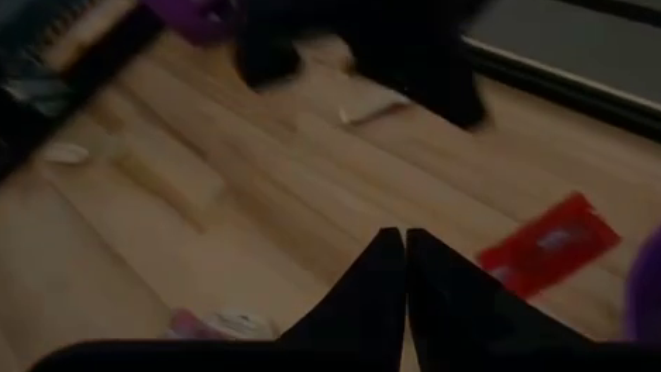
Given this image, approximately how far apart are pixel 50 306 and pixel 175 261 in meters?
0.151

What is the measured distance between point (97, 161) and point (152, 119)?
0.284 ft

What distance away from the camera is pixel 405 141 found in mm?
475

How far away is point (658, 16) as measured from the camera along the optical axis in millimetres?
1410

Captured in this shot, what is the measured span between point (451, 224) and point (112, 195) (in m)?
0.405

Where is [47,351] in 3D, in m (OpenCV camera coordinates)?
(-0.287, 0.168, 0.492)

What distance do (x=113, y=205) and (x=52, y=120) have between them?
19.8cm

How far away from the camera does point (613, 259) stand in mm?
358

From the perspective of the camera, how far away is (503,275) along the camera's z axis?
0.381 metres

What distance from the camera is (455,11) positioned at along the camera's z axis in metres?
0.246

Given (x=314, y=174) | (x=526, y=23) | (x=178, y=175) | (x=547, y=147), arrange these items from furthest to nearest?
(x=526, y=23) > (x=178, y=175) > (x=314, y=174) > (x=547, y=147)

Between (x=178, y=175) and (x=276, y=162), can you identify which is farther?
(x=178, y=175)

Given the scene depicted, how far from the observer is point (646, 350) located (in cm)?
3.4

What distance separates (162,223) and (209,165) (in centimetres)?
8.2

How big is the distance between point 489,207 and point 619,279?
0.117 m

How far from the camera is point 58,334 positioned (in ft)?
1.631

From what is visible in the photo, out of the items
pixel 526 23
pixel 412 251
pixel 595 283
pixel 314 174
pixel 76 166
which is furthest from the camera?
pixel 526 23

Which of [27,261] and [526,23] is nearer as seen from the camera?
[27,261]

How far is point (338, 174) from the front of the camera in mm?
483

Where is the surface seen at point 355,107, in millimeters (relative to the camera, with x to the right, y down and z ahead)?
(29, -88, 511)

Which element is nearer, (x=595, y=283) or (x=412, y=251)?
(x=412, y=251)

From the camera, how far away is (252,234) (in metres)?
0.481

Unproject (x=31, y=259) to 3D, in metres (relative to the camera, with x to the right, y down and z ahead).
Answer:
(-0.347, 0.086, 0.561)
